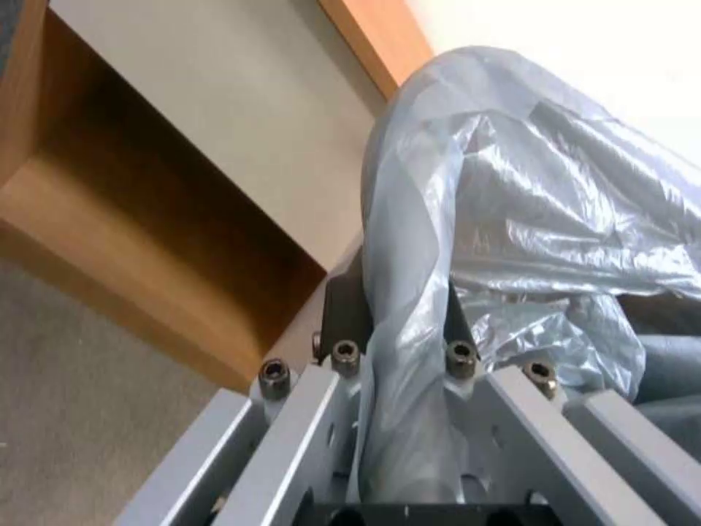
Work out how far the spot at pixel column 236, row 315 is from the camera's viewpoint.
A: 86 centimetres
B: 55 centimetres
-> B
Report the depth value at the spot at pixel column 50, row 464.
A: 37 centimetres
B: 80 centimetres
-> A
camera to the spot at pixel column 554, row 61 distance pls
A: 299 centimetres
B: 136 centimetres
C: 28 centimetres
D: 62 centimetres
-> D
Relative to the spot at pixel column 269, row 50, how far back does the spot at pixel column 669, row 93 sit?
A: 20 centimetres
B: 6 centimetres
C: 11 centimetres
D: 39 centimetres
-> D
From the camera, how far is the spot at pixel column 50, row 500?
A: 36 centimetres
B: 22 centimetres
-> A
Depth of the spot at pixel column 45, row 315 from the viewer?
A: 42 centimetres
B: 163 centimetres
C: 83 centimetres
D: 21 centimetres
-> A
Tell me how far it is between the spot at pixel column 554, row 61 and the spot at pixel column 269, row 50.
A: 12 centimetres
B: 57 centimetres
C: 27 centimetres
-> B
